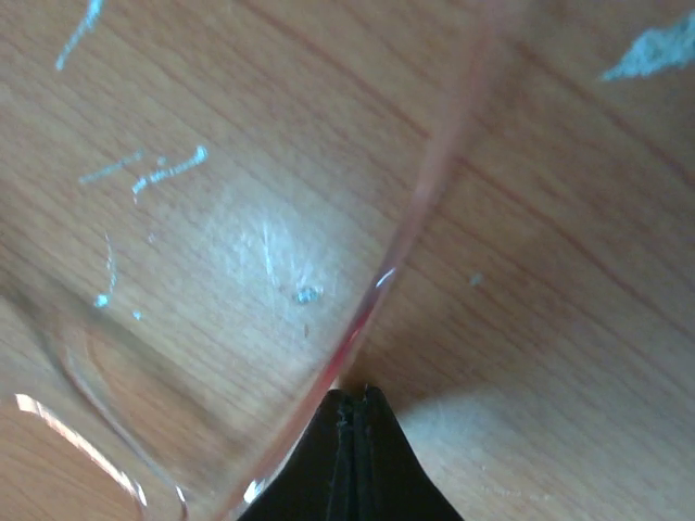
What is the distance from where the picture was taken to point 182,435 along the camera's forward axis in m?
0.115

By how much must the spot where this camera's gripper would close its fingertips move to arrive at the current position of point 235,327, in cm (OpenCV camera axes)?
(-2.7, -1.7, 0.1)

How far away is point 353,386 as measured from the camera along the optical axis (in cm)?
9.5

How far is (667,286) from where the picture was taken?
0.072 metres

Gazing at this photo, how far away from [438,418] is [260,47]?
0.270ft

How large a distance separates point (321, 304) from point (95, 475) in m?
0.104

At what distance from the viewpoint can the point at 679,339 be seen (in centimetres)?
7.5

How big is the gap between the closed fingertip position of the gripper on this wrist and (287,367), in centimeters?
1.7

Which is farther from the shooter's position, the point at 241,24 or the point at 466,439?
the point at 466,439

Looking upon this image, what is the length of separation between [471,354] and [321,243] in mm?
37

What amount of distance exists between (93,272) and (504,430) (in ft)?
0.329

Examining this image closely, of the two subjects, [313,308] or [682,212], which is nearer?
[682,212]

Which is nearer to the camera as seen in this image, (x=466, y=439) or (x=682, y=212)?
(x=682, y=212)

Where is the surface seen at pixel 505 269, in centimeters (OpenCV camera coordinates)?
(2.9, 0.2, 7.7)

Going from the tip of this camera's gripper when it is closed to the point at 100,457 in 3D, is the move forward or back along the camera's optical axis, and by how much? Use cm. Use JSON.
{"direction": "forward", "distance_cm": 3.2}

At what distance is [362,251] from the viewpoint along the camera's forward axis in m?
0.083

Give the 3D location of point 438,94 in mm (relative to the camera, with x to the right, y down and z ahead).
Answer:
(15, -27, 69)

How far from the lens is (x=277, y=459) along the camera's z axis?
0.110 metres

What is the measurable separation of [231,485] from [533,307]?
9.5cm

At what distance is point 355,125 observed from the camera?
0.074m

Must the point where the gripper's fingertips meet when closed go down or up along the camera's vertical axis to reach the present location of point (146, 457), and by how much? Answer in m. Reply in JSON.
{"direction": "down", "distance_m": 0.025}

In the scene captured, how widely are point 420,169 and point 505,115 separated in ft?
0.052

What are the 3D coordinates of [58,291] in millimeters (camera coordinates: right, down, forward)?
(-73, 8, 106)

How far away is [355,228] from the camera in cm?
8.1

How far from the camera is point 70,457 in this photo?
0.432 ft
